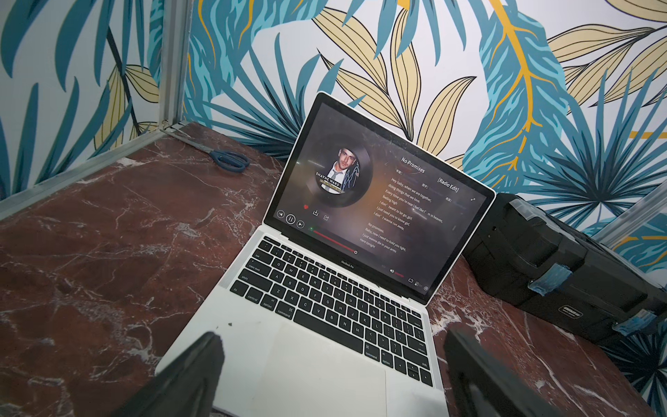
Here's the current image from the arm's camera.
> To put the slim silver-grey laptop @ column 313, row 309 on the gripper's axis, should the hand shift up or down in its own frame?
Go down.
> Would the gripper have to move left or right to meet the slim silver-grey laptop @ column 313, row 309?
Looks like left.
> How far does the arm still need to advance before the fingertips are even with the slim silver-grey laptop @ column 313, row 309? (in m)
The slim silver-grey laptop @ column 313, row 309 is 0.150 metres ahead.
